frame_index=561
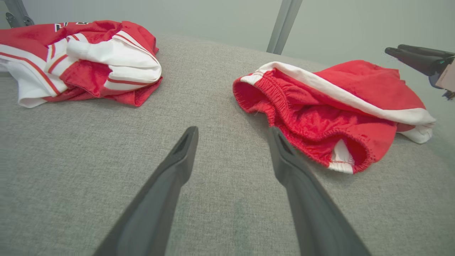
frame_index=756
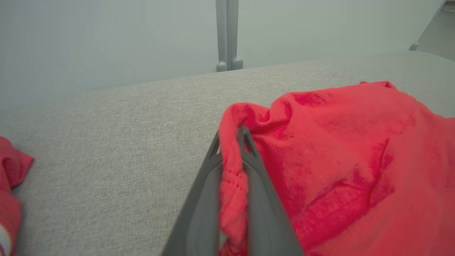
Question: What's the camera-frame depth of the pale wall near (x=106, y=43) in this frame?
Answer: 483mm

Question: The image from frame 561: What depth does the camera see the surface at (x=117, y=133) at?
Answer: 172mm

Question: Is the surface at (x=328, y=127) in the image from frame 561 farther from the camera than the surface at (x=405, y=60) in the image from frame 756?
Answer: no

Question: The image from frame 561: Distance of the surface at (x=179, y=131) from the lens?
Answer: 186mm

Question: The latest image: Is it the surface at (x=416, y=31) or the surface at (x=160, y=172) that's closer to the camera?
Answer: the surface at (x=160, y=172)

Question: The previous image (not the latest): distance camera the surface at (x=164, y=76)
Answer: 249mm

